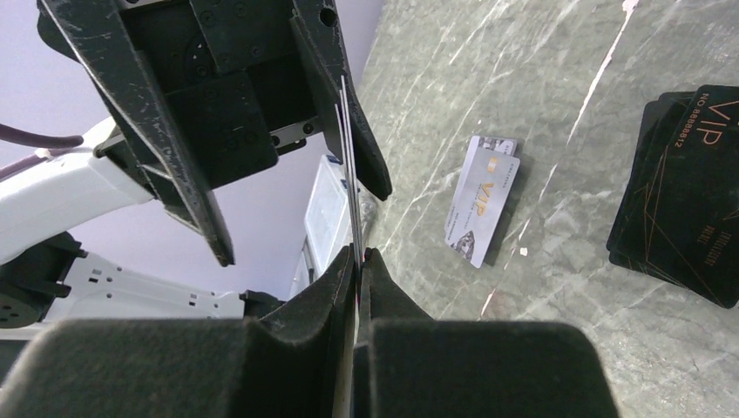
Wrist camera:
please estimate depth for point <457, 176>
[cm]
around 34.7cm
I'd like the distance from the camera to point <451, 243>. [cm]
around 31.9cm
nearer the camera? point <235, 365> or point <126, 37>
point <235, 365>
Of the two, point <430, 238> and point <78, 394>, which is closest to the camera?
point <78, 394>
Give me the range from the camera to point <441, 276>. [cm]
around 34.2cm
